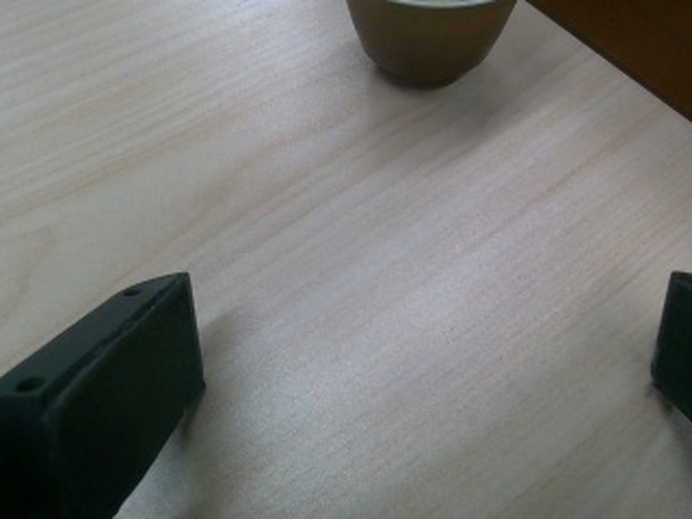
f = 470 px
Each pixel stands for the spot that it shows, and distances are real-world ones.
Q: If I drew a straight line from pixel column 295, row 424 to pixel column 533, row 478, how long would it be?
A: Roughly 49 mm in a straight line.
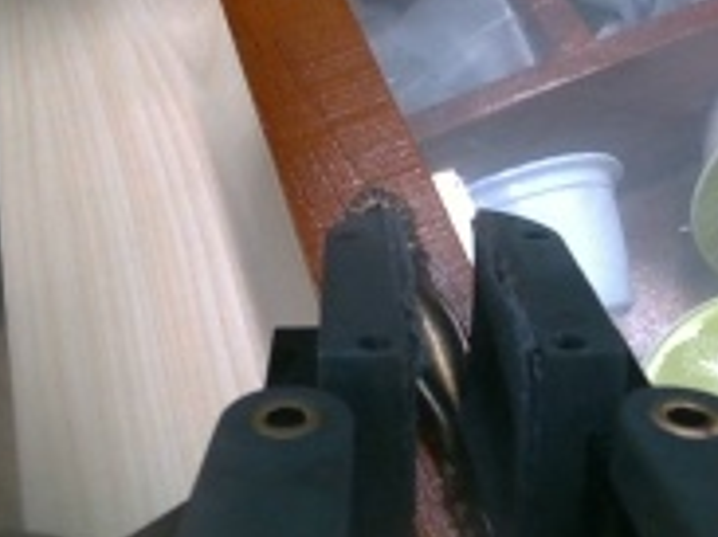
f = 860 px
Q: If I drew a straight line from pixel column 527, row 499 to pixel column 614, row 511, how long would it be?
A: Roughly 8 mm in a straight line.
